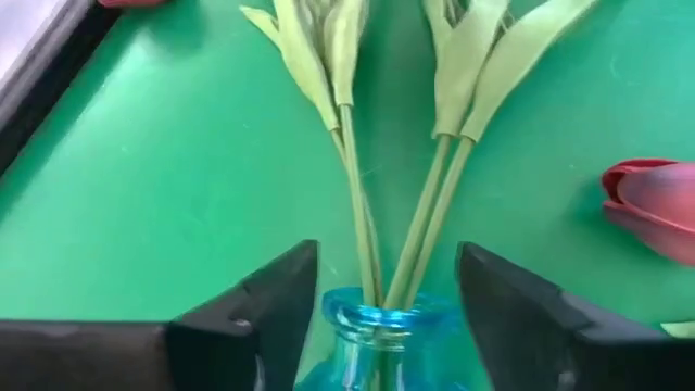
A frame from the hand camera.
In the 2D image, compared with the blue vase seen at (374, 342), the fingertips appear higher.
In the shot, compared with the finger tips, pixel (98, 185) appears higher.
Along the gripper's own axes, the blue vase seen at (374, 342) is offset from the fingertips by 0 centimeters left, 4 centimeters down and 1 centimeter forward.
